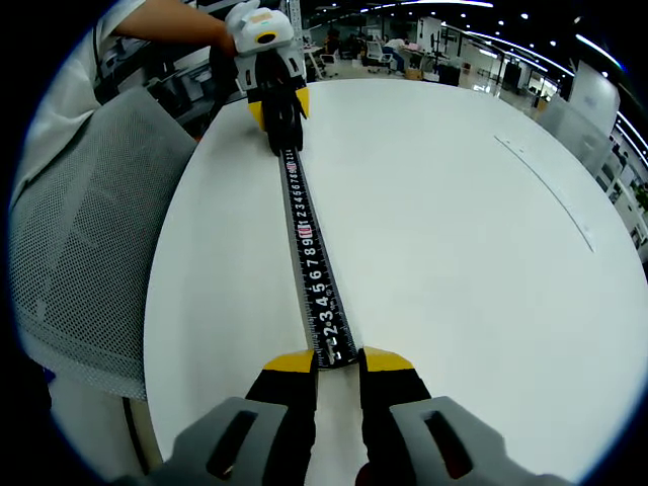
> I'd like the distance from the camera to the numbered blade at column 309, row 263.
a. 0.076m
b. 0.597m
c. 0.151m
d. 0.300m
c
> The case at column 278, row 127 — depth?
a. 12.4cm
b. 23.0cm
b
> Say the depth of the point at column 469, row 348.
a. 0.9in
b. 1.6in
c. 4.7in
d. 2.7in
c
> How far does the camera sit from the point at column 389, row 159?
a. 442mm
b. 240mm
b
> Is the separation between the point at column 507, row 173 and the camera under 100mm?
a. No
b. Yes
a
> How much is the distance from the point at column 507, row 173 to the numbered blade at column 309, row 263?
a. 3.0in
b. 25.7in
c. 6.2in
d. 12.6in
d
